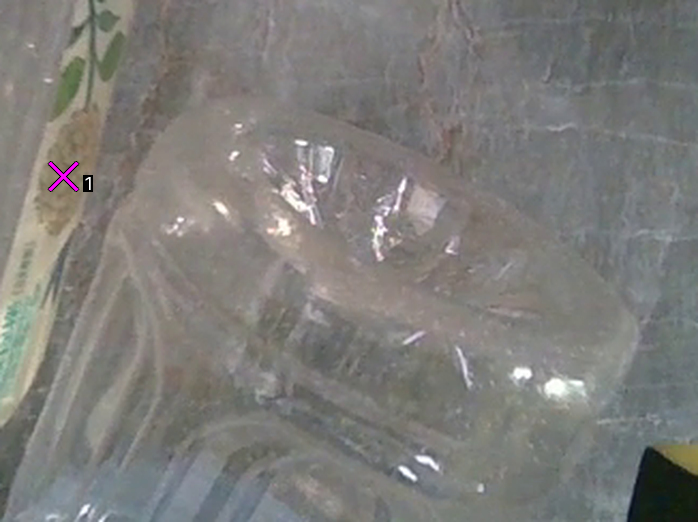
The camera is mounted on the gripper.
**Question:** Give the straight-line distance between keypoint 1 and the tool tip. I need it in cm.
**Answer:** 5.8 cm

